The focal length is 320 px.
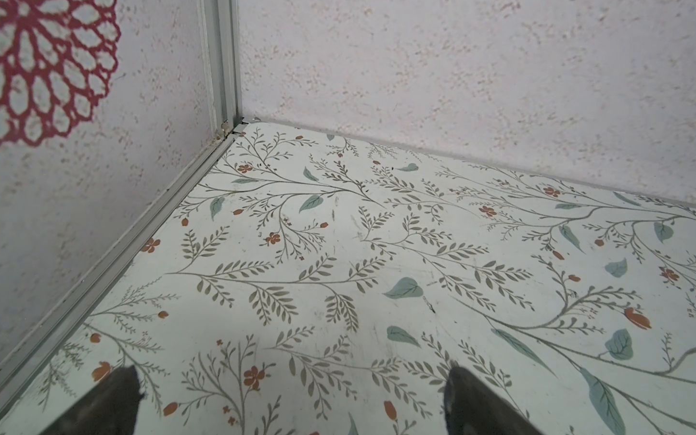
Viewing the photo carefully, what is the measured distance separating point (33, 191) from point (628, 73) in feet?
1.887

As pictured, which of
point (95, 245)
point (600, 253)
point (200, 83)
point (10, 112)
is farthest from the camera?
point (200, 83)

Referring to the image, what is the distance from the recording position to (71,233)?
0.249 m

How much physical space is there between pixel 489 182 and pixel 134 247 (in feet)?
1.228

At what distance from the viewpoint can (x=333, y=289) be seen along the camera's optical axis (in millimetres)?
258

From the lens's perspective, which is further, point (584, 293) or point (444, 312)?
point (584, 293)

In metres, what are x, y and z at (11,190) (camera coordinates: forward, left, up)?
(0.192, 0.243, 0.018)

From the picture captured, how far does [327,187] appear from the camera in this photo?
344 mm

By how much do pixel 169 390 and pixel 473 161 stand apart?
0.427 m

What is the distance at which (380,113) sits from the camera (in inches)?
17.72

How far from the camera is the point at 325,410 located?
0.199m

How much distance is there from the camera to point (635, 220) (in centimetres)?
38.5

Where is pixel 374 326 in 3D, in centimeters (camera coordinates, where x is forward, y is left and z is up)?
(24.4, -1.6, -7.3)

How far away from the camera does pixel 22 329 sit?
0.732ft

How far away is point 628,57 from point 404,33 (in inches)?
8.83

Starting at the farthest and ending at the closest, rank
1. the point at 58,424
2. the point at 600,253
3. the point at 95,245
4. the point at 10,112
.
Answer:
the point at 600,253
the point at 95,245
the point at 10,112
the point at 58,424

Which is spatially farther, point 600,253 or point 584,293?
point 600,253

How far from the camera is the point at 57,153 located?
22.1 centimetres

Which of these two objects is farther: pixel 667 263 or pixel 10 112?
pixel 667 263

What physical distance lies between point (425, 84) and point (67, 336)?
432 millimetres

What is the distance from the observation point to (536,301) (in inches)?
11.29

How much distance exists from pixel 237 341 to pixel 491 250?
9.15 inches

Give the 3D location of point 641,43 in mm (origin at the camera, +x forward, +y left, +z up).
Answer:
(375, -287, 165)
